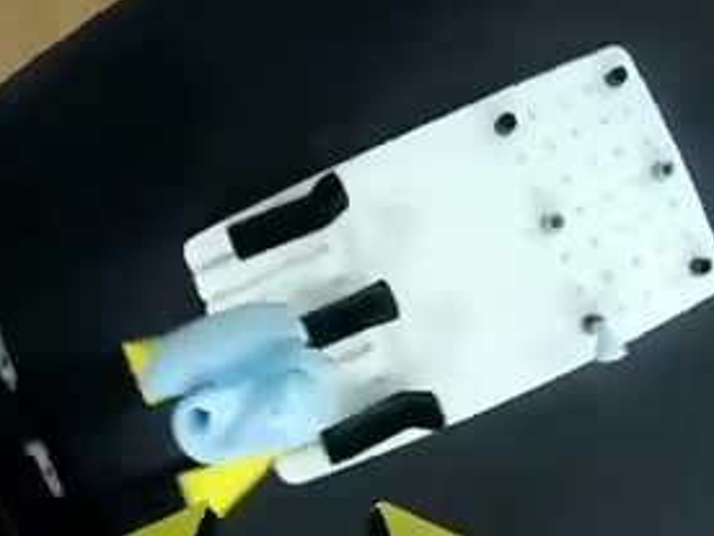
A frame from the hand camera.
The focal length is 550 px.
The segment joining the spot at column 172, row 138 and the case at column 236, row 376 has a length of 22.1cm.
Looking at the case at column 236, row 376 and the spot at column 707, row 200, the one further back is the spot at column 707, row 200.
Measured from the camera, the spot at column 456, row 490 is 29.8cm away.
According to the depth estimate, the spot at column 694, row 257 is 28.6cm from the camera.
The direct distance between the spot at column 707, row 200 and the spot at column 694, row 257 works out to 3.9cm.
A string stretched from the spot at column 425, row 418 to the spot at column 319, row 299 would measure 8.8cm.
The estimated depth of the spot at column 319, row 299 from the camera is 30.3cm.
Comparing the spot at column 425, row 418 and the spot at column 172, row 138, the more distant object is the spot at column 172, row 138.
